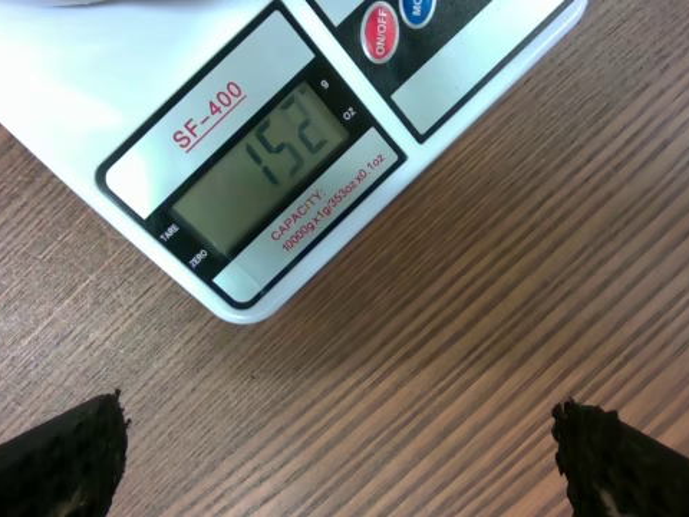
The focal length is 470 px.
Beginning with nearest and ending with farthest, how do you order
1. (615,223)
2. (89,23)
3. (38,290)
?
(89,23) → (38,290) → (615,223)

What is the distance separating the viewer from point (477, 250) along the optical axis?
0.536 ft

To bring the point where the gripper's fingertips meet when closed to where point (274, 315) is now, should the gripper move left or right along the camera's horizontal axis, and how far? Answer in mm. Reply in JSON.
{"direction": "left", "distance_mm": 25}

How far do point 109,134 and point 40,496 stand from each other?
0.085 meters

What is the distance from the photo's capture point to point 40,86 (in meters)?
0.116

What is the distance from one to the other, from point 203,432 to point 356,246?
84 millimetres

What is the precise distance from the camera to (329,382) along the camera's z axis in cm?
16.4

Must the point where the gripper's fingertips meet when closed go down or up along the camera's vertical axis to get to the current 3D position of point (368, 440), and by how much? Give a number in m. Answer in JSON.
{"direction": "down", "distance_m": 0.033}

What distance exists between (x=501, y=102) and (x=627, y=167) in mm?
54

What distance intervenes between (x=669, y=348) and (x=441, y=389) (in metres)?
0.094

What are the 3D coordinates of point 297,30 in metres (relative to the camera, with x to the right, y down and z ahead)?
(-0.012, -0.060, 0.123)

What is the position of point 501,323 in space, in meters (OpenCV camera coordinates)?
(0.058, 0.024, 0.169)

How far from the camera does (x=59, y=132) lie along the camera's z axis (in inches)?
4.68

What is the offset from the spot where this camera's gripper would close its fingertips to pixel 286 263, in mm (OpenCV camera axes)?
(-18, -32, 43)

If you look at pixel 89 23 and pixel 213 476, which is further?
pixel 213 476

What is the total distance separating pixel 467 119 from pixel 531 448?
0.421 ft

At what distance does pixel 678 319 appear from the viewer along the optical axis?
0.178 metres

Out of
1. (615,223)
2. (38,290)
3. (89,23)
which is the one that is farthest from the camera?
(615,223)

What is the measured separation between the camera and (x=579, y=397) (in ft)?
0.587

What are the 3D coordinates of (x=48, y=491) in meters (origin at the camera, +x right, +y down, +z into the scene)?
(-0.047, 0.037, 0.075)

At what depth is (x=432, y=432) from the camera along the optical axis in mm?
173

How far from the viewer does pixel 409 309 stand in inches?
6.45

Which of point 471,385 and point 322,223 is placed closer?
point 322,223

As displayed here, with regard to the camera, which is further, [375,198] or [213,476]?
[213,476]

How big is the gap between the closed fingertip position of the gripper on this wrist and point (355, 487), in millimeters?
93

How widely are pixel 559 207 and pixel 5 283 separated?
0.185m

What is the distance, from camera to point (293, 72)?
4.95 inches
